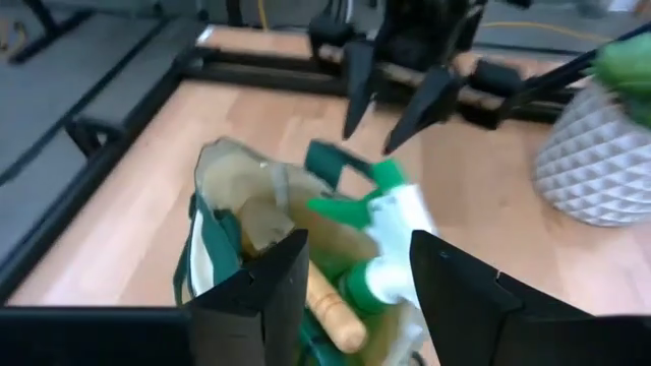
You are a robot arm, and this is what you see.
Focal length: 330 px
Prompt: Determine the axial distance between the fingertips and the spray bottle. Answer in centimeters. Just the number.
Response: 4.6

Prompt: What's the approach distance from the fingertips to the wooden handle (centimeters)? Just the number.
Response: 4.6

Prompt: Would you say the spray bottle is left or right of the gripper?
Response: right

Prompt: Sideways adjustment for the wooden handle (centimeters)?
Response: left 0.9

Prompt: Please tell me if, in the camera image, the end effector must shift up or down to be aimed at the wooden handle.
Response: down

